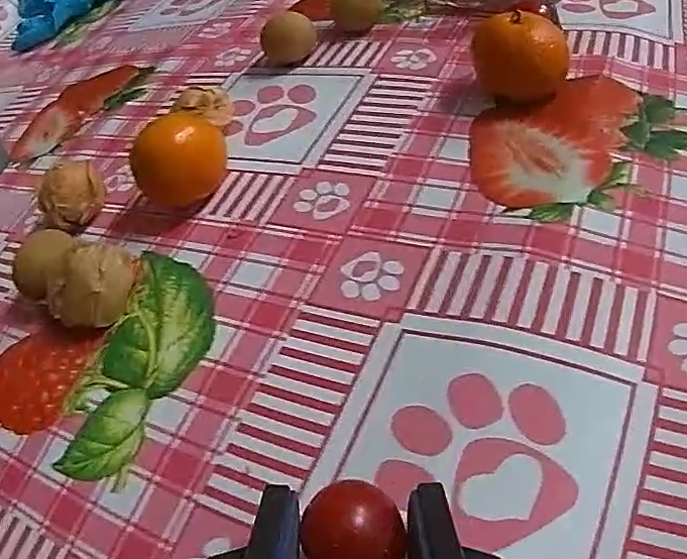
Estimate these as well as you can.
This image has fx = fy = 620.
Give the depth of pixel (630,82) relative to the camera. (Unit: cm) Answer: 22.2 cm.
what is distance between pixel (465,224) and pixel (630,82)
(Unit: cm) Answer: 10.5 cm.
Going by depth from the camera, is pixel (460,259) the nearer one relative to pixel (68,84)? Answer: Yes.
